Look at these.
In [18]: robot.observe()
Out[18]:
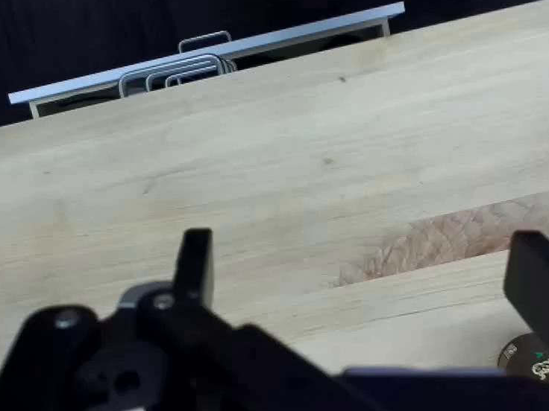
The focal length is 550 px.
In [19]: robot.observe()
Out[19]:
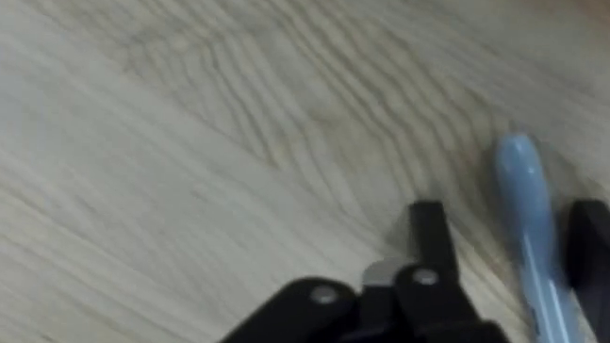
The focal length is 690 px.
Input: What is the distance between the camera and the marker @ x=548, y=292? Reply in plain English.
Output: It's 6.5 inches away.
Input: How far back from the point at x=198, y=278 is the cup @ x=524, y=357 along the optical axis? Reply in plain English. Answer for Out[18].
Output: 13.7 inches behind.
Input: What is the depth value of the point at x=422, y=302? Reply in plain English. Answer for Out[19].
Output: 4.6 inches, roughly.
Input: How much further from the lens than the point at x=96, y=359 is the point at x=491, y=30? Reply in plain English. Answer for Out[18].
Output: My estimate is 12.7 inches.
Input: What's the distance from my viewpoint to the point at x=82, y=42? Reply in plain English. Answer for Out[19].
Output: That's 6.5 inches.
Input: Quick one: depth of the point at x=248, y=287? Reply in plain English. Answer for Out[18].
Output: Close to 18.4 inches.
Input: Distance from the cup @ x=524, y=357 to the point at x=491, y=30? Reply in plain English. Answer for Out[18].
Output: Roughly 10.7 inches.
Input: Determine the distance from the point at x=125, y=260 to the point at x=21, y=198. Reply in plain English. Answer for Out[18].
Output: About 3.9 inches, straight-line.
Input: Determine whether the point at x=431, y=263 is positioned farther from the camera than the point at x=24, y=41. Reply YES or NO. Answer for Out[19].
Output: NO.
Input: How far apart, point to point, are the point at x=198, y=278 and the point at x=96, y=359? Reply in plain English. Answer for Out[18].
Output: I'd say 1.2 inches.
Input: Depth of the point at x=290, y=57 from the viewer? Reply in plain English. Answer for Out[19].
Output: It's 6.3 inches away.
